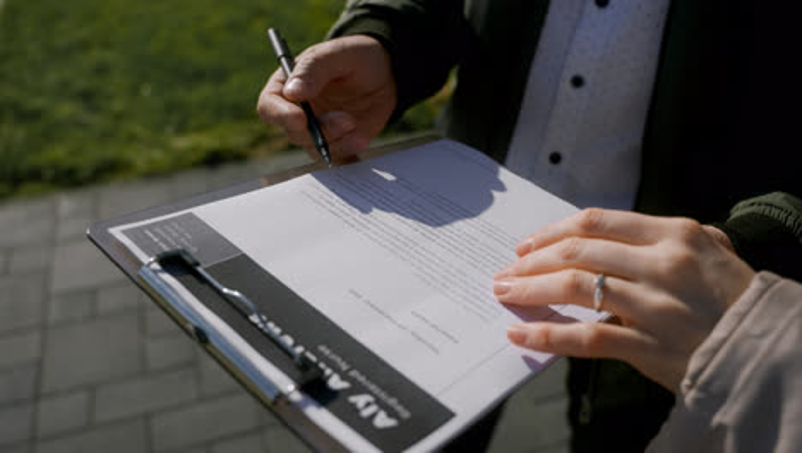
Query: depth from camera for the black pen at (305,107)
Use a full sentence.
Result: The black pen at (305,107) sits 30.6 inches from the camera.
